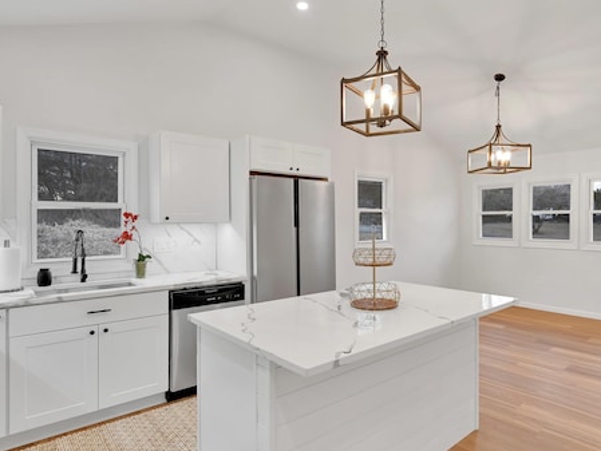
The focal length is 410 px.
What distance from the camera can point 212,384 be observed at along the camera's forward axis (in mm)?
2041

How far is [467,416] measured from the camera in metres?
2.58

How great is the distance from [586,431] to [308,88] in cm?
412

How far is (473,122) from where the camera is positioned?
5572mm

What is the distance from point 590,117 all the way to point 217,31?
4.45 m

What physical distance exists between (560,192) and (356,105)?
3.49 m

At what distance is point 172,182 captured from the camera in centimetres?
358

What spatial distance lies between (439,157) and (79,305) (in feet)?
17.4

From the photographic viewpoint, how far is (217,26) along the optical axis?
4060 mm

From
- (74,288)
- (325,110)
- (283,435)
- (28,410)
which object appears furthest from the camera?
(325,110)

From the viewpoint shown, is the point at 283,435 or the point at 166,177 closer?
the point at 283,435

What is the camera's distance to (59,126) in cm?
340

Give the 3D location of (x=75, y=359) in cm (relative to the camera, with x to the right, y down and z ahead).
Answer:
(-144, 87, 283)

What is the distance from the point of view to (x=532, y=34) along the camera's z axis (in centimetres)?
363

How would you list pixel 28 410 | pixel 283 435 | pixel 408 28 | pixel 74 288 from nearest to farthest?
pixel 283 435 → pixel 28 410 → pixel 74 288 → pixel 408 28

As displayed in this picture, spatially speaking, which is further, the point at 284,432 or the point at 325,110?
the point at 325,110

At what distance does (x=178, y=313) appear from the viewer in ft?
10.7

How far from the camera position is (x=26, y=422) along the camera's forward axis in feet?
8.78

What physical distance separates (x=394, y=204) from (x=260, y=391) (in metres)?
4.41

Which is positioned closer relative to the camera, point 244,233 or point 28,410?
point 28,410

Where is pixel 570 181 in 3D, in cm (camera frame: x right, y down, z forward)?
(384, -63, 546)

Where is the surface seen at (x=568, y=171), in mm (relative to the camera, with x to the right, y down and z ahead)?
(3809, -763, 5474)

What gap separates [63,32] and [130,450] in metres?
3.06
